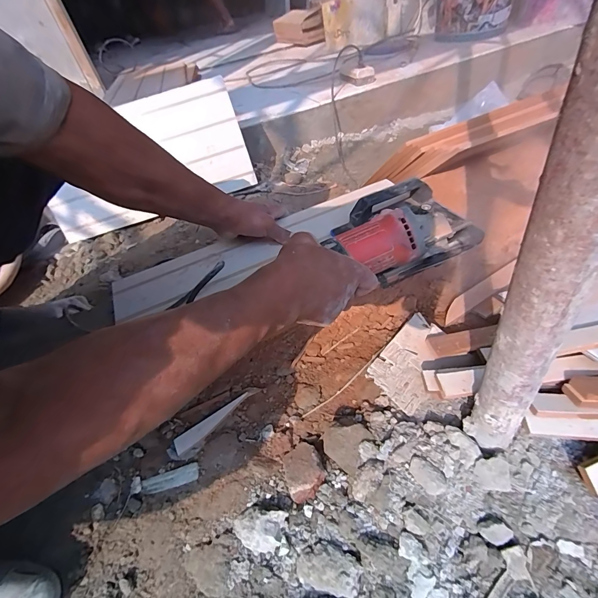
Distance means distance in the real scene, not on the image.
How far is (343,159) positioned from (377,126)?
220mm

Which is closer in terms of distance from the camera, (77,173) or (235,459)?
(77,173)

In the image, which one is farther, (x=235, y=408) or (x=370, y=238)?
(x=235, y=408)

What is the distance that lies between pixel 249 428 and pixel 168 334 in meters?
0.265

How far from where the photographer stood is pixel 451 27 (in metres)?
1.276

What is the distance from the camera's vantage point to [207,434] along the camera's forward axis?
437 millimetres

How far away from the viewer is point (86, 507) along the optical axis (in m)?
0.411

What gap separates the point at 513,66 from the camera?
46.82 inches

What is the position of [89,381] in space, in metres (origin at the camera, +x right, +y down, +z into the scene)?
(-0.116, 0.047, 0.186)

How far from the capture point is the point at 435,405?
1.264ft

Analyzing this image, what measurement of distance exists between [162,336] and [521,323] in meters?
0.237

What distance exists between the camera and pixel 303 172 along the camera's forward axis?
37.79 inches

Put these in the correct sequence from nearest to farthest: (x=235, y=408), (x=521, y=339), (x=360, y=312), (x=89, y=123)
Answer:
(x=521, y=339) → (x=89, y=123) → (x=235, y=408) → (x=360, y=312)

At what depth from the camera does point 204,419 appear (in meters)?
0.449

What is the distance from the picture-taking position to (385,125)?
43.96 inches

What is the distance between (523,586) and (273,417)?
0.305 metres

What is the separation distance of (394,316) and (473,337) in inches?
5.52

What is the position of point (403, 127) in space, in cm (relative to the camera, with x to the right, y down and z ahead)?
(35.8, -58.0, 112.3)

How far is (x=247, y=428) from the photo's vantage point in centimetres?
43.7

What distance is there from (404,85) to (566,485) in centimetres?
117.5

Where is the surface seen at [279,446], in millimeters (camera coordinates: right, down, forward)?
(-24, 185, 405)

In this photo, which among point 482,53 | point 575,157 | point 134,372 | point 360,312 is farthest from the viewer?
point 482,53
